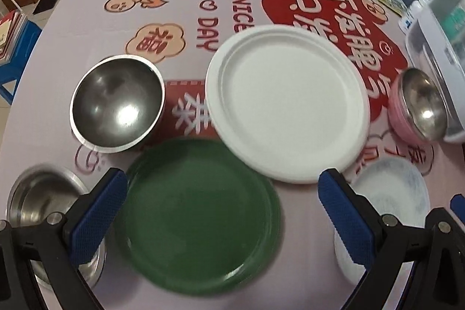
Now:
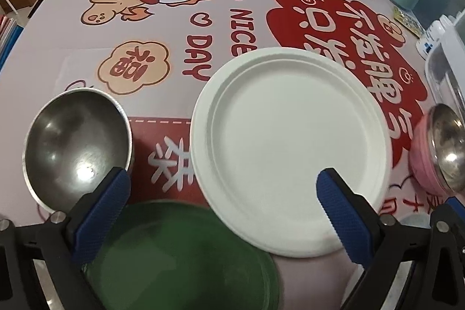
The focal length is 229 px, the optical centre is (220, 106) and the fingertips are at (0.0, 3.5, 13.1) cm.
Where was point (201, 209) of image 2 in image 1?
[217, 145]
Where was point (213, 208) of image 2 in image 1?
[226, 144]
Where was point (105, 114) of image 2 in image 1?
[143, 75]
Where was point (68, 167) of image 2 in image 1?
[110, 118]
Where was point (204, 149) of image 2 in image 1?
[217, 102]
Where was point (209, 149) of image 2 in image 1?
[220, 100]
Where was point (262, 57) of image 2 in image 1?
[258, 32]
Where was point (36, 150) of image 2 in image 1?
[81, 106]
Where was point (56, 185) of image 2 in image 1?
[100, 131]
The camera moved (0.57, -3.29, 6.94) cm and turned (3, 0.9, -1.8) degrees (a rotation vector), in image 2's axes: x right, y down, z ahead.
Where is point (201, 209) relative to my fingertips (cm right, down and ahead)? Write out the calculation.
In image 1: (217, 145)
Lens distortion: too large to triangulate
Depth ≈ 17.5 cm
Right of the camera ≈ -1.6 cm
Down from the camera ≈ 8.5 cm
From the fingertips = (right, down, depth) − fingertips = (-1.6, 8.5, 17.5) − (0.0, 3.5, 13.1) = (-1.6, 5.0, 4.4) cm
Would the fingertips close on that exact spot? no
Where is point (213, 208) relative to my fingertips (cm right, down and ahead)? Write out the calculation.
In image 1: (226, 144)
Lens distortion: too large to triangulate
Depth ≈ 17.4 cm
Right of the camera ≈ -0.6 cm
Down from the camera ≈ 8.3 cm
From the fingertips = (right, down, depth) − fingertips = (-0.6, 8.3, 17.4) − (0.0, 3.5, 13.1) = (-0.6, 4.8, 4.3) cm
Would the fingertips close on that exact spot? no
